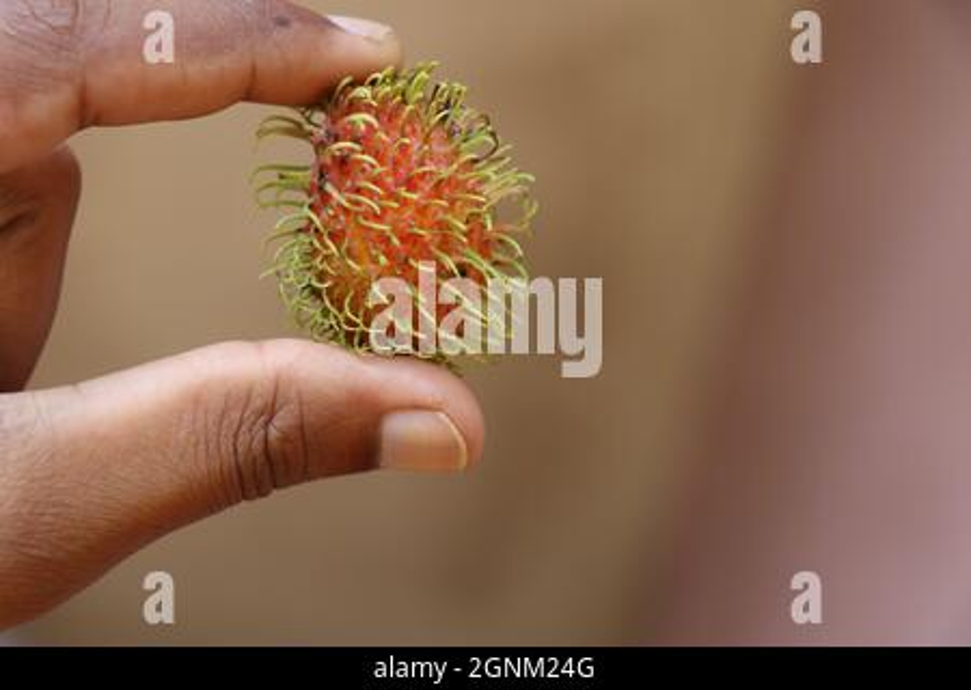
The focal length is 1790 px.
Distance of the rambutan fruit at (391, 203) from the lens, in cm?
Roughly 28.3 cm.

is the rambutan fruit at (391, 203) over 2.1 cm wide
Yes.

